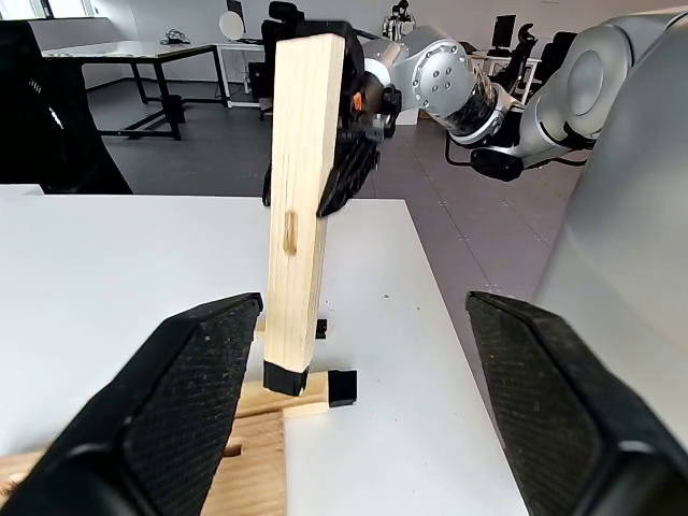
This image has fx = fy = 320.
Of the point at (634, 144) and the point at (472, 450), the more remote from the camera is the point at (472, 450).
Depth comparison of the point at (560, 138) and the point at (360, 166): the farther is the point at (560, 138).
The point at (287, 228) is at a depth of 23 cm.
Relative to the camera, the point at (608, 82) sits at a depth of 26 cm.
